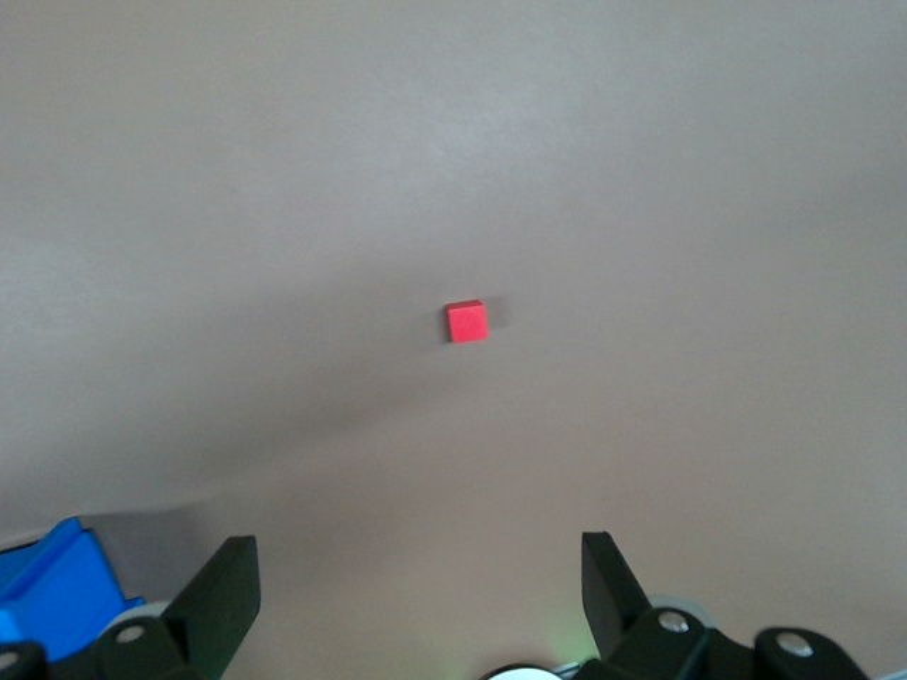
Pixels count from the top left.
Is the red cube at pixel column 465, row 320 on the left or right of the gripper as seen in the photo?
Right

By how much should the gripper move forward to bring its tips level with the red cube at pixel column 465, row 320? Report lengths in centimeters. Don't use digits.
Forty centimetres

